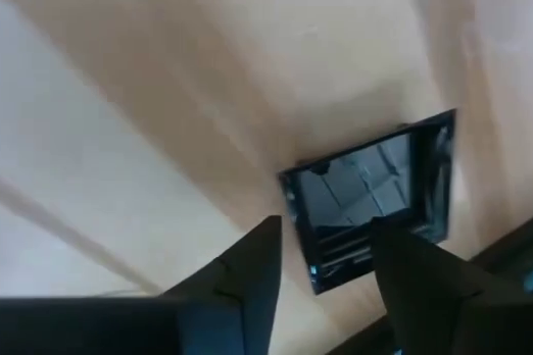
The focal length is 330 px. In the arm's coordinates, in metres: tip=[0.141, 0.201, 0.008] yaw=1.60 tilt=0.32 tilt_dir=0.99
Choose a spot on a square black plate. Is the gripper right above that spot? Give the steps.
Square black plate: pixel (372, 197)
Going straight down, the gripper lands at: (309, 196)
Error right in the image ≈ 0.027 m
Error up in the image ≈ -0.006 m
Image right, in the arm's axes = (cos(yaw), sin(yaw)) = (cos(1.60), sin(1.60)) = (-0.029, 1.000)
Image up, in the arm's axes = (-sin(yaw), cos(yaw)) = (-1.000, -0.029)
Move = error right × image right + error up × image up = 0.027 × (-0.029, 1.000) + (-0.006) × (-1.000, -0.029) = (0.005, 0.027) m
New position = tip + move = (0.141, 0.201) + (0.005, 0.027) = (0.146, 0.228) m
Distance to move = √(0.005² + 0.027²) = 0.027 m
Lined up (within 0.02 m)? 0.027 ≥ 0.02, so no
